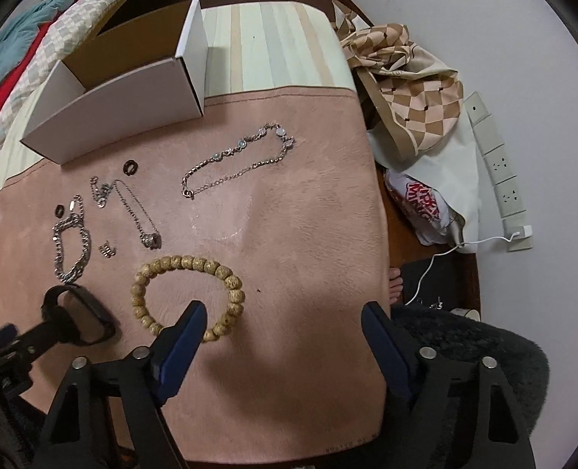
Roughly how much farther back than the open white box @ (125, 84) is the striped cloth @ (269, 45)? It's 8.5 centimeters farther away.
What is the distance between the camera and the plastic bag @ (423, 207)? It's about 46.7 centimeters away.
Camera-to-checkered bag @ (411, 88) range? 47.9 centimeters.
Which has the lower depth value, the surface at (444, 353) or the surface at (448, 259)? It's the surface at (444, 353).
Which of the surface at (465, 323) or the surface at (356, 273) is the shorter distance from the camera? It looks like the surface at (356, 273) is nearer.
